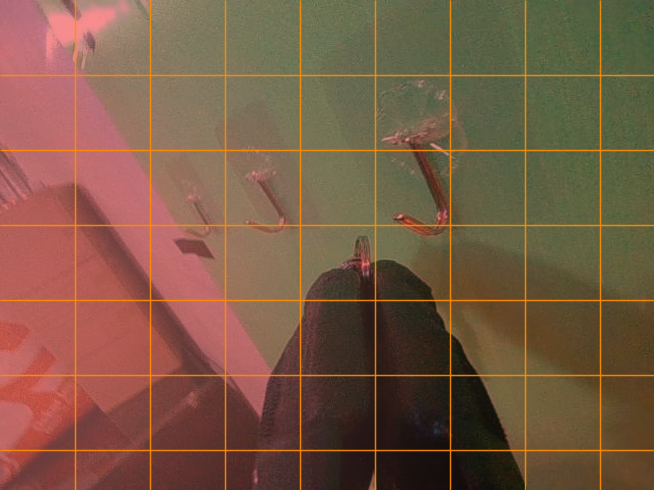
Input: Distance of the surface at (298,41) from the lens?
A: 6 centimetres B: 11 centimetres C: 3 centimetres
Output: B: 11 centimetres
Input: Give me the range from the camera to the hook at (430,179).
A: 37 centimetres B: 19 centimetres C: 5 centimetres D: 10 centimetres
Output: D: 10 centimetres
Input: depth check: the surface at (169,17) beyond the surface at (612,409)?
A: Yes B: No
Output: A: Yes
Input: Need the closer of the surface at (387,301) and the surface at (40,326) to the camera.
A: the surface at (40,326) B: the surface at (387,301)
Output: B: the surface at (387,301)
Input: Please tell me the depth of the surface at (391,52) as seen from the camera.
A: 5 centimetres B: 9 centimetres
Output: B: 9 centimetres
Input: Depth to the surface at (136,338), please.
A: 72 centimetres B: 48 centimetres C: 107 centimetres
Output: A: 72 centimetres
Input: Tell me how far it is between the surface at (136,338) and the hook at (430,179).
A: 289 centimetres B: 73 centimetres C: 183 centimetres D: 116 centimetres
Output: B: 73 centimetres
